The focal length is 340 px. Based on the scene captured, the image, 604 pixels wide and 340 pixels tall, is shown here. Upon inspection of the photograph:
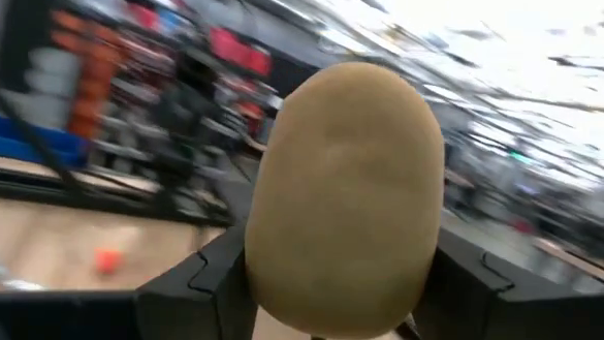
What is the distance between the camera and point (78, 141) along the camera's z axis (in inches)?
80.44

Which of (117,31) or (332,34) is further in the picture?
(332,34)

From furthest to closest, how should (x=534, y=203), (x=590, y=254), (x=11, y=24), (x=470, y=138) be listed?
(x=470, y=138), (x=534, y=203), (x=11, y=24), (x=590, y=254)

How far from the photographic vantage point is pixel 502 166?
436.3cm

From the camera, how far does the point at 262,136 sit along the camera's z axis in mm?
2270

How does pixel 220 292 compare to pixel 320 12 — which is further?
pixel 320 12

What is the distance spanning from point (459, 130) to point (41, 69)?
180.91 inches

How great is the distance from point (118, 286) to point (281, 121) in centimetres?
43.1

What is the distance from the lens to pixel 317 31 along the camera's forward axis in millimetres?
4369

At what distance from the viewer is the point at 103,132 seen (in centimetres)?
199.5

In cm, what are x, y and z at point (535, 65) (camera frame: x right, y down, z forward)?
(270.4, -121.0, 389.6)

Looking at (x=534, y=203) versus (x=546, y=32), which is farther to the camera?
(x=534, y=203)

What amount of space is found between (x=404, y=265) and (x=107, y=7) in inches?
102.08

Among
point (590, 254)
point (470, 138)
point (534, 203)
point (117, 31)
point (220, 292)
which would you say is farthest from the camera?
point (470, 138)

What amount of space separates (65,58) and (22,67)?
3.794 ft

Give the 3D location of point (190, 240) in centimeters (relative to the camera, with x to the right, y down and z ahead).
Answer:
(-19.8, 12.4, 58.7)

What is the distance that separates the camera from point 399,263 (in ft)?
0.248

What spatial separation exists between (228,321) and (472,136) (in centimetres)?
508.3

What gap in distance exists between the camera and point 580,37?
3.505m

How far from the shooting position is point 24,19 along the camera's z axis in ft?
8.821

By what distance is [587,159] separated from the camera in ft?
12.568

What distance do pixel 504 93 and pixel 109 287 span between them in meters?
4.914

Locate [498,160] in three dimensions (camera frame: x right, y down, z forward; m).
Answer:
(2.553, -0.122, 4.393)
